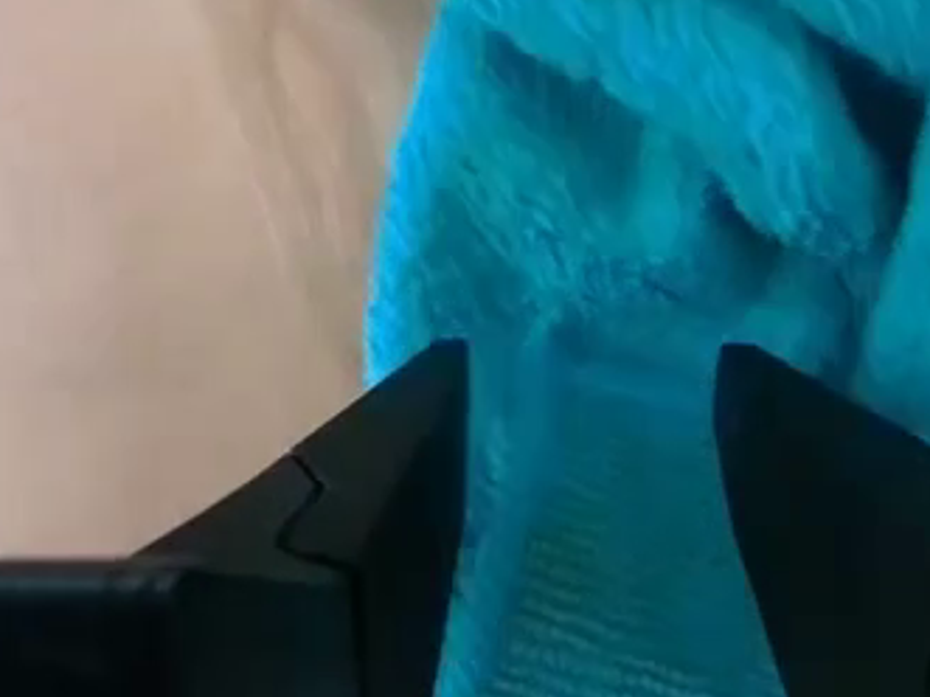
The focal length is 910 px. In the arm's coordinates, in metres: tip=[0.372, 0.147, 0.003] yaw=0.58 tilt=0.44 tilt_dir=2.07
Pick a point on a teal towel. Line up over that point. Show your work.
Teal towel: pixel (804, 127)
Spot straight below the gripper: (608, 388)
Offset right in the picture ≈ 0.020 m
Offset up in the picture ≈ 0.029 m
Picture right, in the arm's axes = (cos(yaw), sin(yaw)) = (cos(0.58), sin(0.58)) = (0.836, 0.548)
Picture up, in the arm's axes = (-sin(yaw), cos(yaw)) = (-0.548, 0.836)
Move = offset right × picture right + offset up × picture up = 0.020 × (0.836, 0.548) + 0.029 × (-0.548, 0.836) = (0.001, 0.035) m
Target = tip + move = (0.372, 0.147) + (0.001, 0.035) = (0.373, 0.182) m
Length of the move = √(0.001² + 0.035²) = 0.035 m
Already lined up (within 0.02 m)? 0.035 ≥ 0.02, so no
